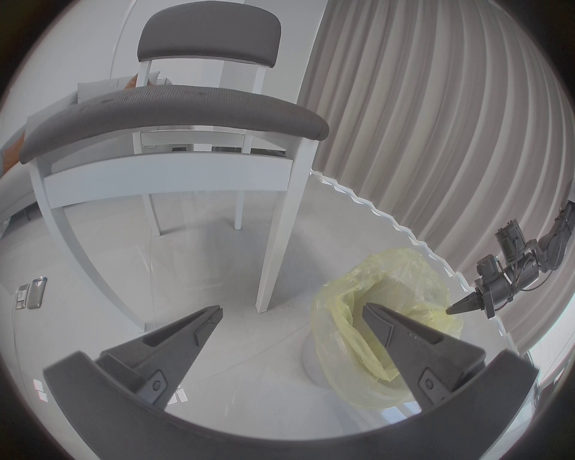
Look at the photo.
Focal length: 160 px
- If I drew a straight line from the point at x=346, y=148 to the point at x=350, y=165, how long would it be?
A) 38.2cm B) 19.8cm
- B
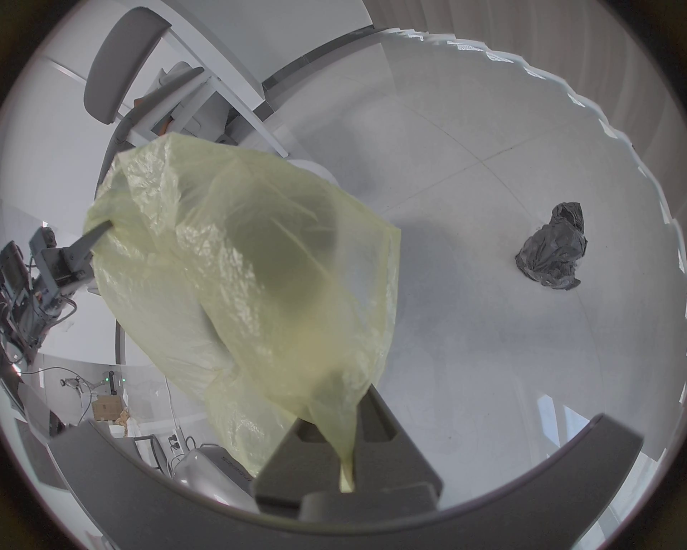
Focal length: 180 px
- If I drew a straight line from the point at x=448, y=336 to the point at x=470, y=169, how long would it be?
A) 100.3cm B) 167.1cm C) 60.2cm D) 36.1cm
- D
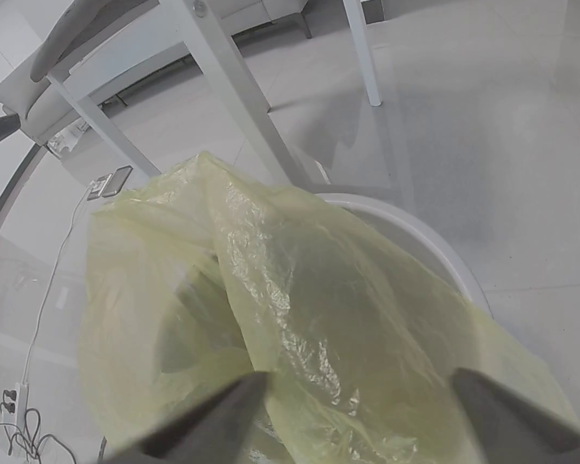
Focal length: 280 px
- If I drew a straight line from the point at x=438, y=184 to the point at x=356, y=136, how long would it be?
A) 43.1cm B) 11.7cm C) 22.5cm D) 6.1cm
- C
